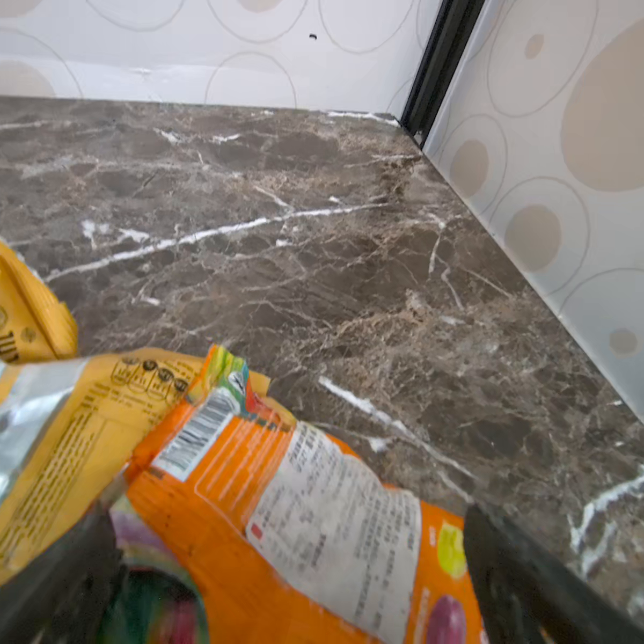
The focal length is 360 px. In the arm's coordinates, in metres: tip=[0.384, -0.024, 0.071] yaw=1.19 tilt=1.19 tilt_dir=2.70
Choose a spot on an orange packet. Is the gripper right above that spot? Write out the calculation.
Orange packet: at (279, 502)
Spot straight below the gripper: (284, 540)
Offset right in the image ≈ -0.002 m
Offset up in the image ≈ 0.010 m
Image right, in the arm's axes = (cos(yaw), sin(yaw)) = (cos(1.19), sin(1.19)) = (0.372, 0.928)
Image up, in the arm's axes = (-sin(yaw), cos(yaw)) = (-0.928, 0.372)
Move = offset right × image right + offset up × image up = -0.002 × (0.372, 0.928) + 0.010 × (-0.928, 0.372) = (-0.010, 0.002) m
New position = tip + move = (0.384, -0.024) + (-0.010, 0.002) = (0.374, -0.022) m
Length of the move = √((-0.010)² + 0.002²) = 0.010 m
Lined up (within 0.02 m)? 0.010 < 0.02, so yes
